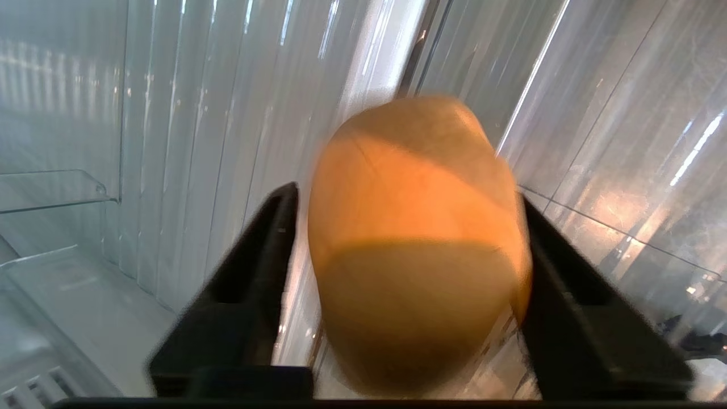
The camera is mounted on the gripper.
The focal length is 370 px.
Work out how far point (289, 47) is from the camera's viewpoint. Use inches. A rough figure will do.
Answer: 8 inches
